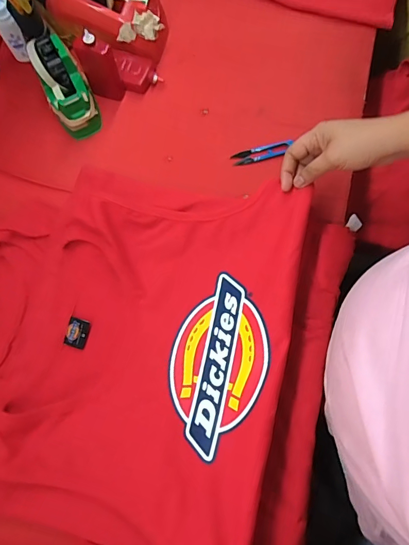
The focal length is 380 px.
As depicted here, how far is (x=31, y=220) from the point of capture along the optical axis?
0.589 meters

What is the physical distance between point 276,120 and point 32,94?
0.429 meters

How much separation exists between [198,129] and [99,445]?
0.507m

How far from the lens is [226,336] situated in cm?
51.5

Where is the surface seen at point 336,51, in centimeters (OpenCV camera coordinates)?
(23.1, -38.6, 66.2)

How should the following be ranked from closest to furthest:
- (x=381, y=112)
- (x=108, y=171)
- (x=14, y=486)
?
1. (x=14, y=486)
2. (x=108, y=171)
3. (x=381, y=112)

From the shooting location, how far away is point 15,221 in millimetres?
593

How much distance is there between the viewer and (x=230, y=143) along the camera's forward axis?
0.629 meters

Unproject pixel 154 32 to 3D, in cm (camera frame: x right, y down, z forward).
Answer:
(-8.1, -39.0, 61.7)

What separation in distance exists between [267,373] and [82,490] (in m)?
0.278

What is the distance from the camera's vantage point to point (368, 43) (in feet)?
2.186

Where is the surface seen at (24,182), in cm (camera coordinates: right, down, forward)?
(-29.5, -14.8, 62.3)

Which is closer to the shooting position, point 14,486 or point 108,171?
point 14,486

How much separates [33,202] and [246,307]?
376 millimetres

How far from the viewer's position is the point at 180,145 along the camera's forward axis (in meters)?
0.633

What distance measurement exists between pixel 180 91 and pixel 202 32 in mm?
118

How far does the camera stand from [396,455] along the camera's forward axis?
262 millimetres

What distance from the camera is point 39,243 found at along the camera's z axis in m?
0.581

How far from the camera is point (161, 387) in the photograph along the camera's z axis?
519 millimetres

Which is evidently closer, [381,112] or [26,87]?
[26,87]

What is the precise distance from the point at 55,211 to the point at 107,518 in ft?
1.422

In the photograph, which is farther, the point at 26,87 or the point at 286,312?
the point at 26,87

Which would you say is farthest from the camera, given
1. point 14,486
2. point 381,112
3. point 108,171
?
point 381,112
